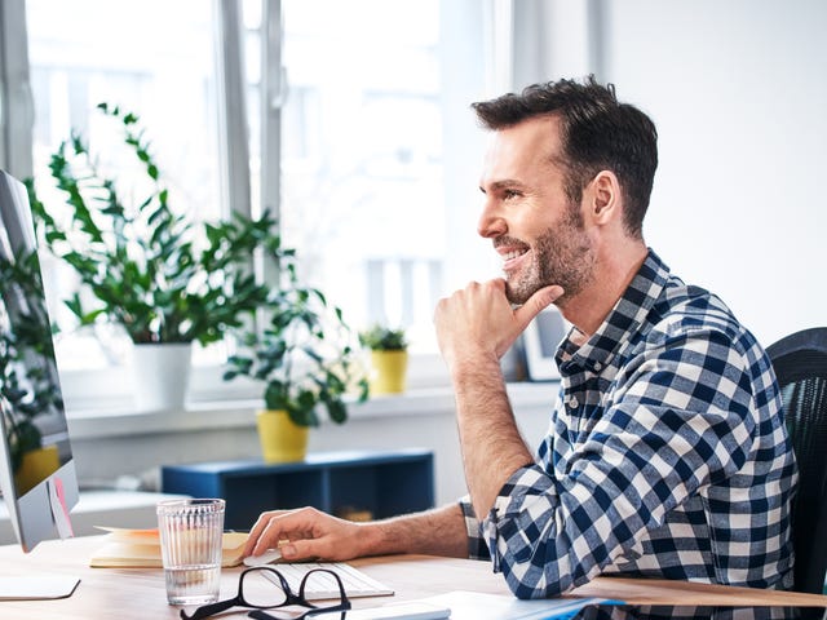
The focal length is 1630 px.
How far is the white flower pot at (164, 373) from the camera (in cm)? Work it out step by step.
Opposite edges: (161, 343), (161, 410)
Physical size ≈ 14.6 cm
Size in the image = 410 - 343 = 67 px
Distance = focal length * physical size / size in the image = 1630 * 14.6 / 67 = 355.2 cm
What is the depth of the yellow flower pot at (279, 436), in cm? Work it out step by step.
Opposite edges: (282, 410), (282, 463)
Physical size ≈ 11.6 cm
Size in the image = 463 - 410 = 53 px
Distance = focal length * physical size / size in the image = 1630 * 11.6 / 53 = 356.8 cm
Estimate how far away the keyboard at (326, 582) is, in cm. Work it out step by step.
Opposite edges: (263, 573), (393, 594)
Physical size ≈ 15.7 cm
Size in the image = sqrt((393 - 263)^2 + (594 - 573)^2) = 132 px
Distance = focal length * physical size / size in the image = 1630 * 15.7 / 132 = 193.9 cm
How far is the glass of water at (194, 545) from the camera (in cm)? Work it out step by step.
Opposite edges: (190, 499), (193, 605)
Physical size ≈ 11.9 cm
Size in the image = sqrt((193 - 190)^2 + (605 - 499)^2) = 106 px
Distance = focal length * physical size / size in the image = 1630 * 11.9 / 106 = 183.0 cm
